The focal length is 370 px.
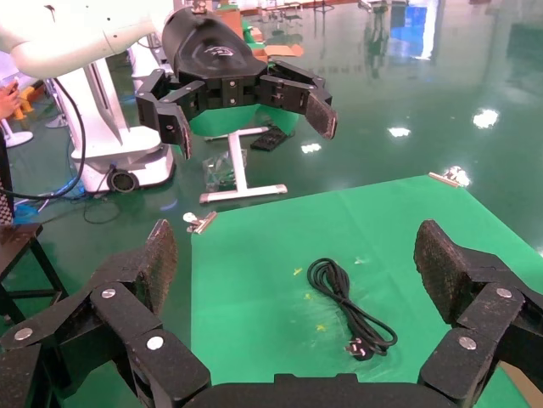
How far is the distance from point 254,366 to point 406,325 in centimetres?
23.3

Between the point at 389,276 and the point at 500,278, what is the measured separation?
55.5 cm

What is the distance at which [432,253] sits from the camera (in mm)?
133

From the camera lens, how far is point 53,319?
90 mm

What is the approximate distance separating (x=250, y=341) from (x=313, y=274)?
0.166m

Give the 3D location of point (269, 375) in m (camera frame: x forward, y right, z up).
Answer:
(0.487, -0.003, -0.227)

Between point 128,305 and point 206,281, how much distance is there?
0.558m

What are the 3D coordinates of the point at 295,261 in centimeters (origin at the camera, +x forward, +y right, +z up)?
(67.3, 4.4, -10.4)

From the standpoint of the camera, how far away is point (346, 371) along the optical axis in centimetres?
48.8

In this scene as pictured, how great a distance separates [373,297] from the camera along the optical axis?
59.5 cm

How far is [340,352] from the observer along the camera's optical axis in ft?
1.683

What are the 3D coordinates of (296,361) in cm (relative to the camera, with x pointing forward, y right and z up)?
(50.3, 3.4, -21.6)

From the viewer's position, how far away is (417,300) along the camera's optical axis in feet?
1.928

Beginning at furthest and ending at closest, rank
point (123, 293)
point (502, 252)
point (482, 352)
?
1. point (502, 252)
2. point (123, 293)
3. point (482, 352)

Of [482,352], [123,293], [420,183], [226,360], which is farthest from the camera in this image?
[420,183]

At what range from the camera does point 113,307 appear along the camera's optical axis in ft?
0.302

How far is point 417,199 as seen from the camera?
0.834m

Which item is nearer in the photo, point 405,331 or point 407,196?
point 405,331

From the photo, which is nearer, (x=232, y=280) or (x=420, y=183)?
(x=232, y=280)

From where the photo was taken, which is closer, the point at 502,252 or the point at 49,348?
the point at 49,348

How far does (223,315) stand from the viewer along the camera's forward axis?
1.879 feet

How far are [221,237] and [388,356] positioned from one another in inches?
14.78
